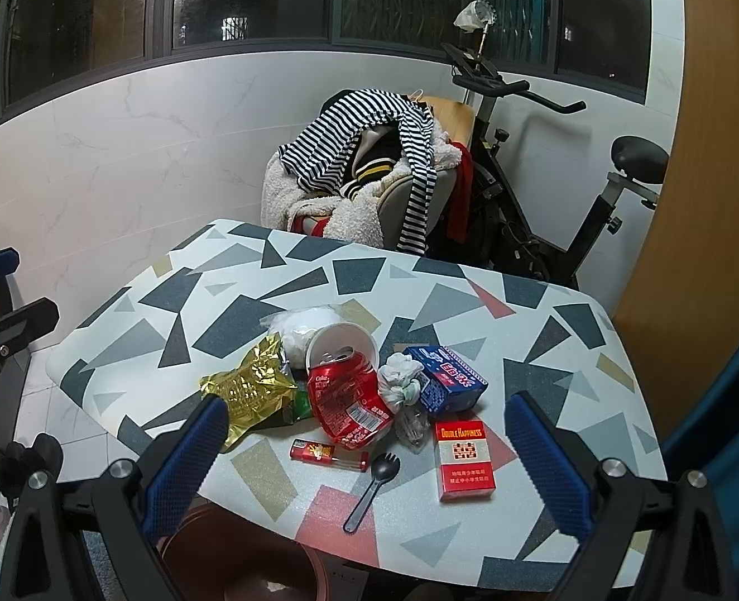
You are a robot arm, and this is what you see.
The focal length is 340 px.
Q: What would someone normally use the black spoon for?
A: It is used for scooping up and eating food.
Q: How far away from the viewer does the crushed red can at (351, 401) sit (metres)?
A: 0.355
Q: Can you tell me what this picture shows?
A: It shows a table with a geometric pattern and a pile of assorted litter on it, with a chair heaped with clothes and an exercise bike behind.
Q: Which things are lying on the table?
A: Crushed can, cup, gold foil bag, spoon, small boxes, crumpled plastic and a small red cylinder-like item.
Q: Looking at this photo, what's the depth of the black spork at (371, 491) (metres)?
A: 0.315
